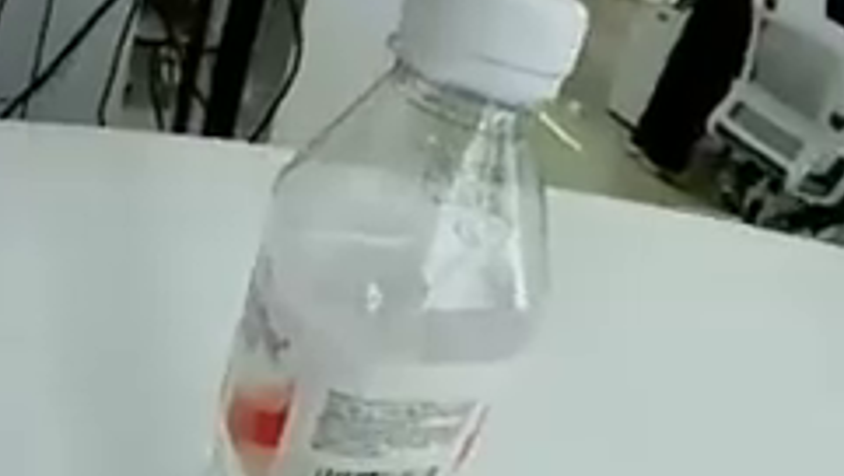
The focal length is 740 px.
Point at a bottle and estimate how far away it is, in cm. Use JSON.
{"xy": [393, 302], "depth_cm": 13.6}
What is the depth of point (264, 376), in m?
0.153
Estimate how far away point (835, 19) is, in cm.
225.7
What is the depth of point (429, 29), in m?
0.121
